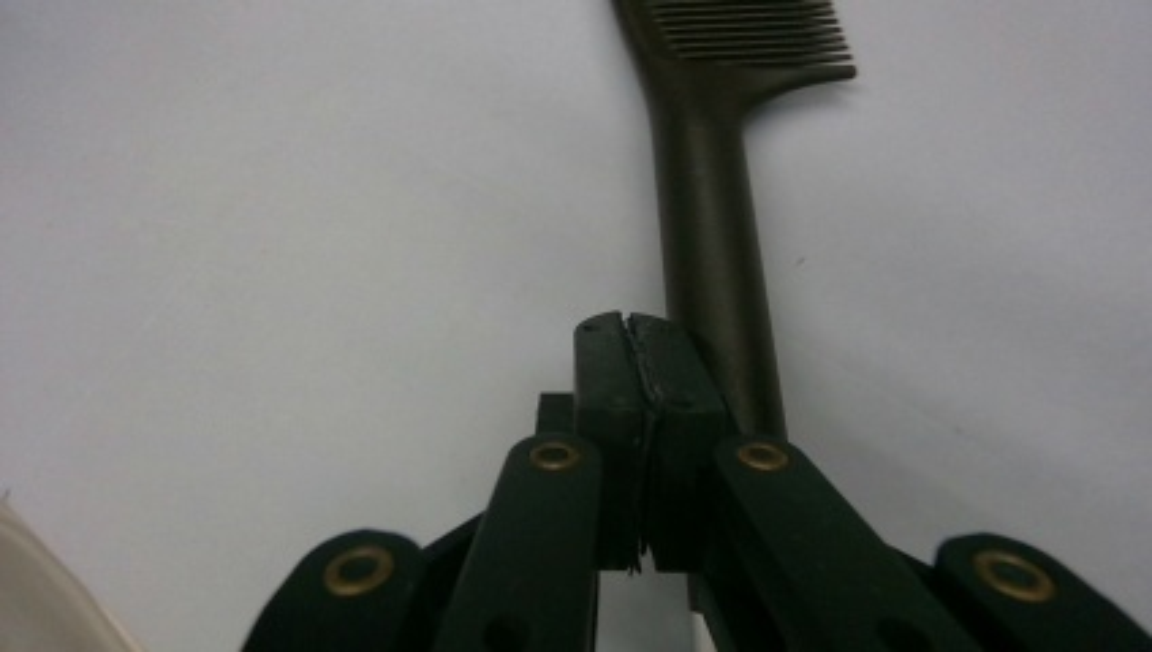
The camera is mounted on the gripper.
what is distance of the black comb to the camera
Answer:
about 12.9 cm
